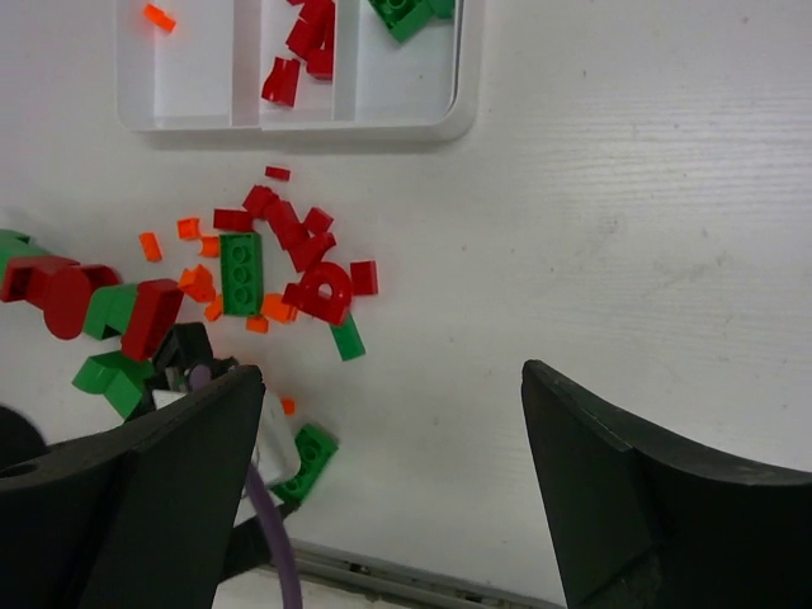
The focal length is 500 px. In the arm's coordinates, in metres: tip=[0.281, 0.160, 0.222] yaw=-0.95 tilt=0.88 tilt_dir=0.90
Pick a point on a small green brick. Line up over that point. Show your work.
Small green brick: at (241, 248)
Spot straight below the gripper: (495, 324)
Offset right in the picture ≈ -0.191 m
Offset up in the picture ≈ 0.058 m
Picture right, in the arm's axes = (cos(yaw), sin(yaw)) = (cos(-0.95), sin(-0.95)) = (0.582, -0.813)
Picture up, in the arm's axes = (-sin(yaw), cos(yaw)) = (0.813, 0.582)
Move = offset right × picture right + offset up × picture up = -0.191 × (0.582, -0.813) + 0.058 × (0.813, 0.582) = (-0.064, 0.189) m
Goal = tip + move = (0.281, 0.160) + (-0.064, 0.189) = (0.217, 0.349) m
Length of the move = √((-0.064)² + 0.189²) = 0.200 m
Lined up already (within 0.02 m)? 0.200 ≥ 0.02, so no
